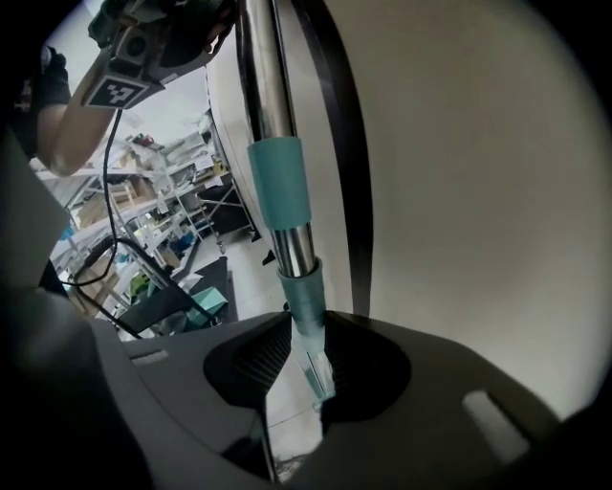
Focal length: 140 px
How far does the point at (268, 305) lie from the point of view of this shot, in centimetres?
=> 87 cm from the camera.
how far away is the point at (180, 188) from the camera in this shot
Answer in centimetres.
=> The depth is 185 cm.
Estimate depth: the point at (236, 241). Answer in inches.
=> It's roughly 73 in from the lens.
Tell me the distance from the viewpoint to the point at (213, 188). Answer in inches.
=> Approximately 54 in.
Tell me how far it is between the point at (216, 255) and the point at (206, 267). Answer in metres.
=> It's about 0.57 m.
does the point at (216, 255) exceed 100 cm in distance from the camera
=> yes
